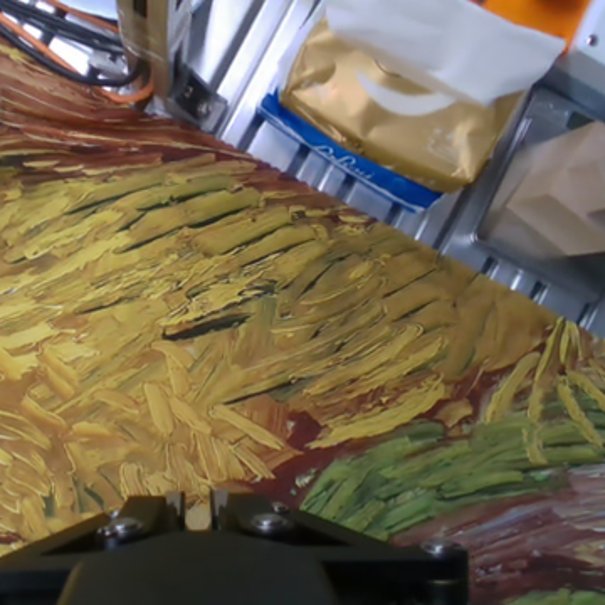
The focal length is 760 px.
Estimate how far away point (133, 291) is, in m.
0.534
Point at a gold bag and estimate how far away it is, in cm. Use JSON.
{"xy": [434, 148], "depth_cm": 47.1}
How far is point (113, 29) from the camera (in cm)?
53.4
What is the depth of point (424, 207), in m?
0.529
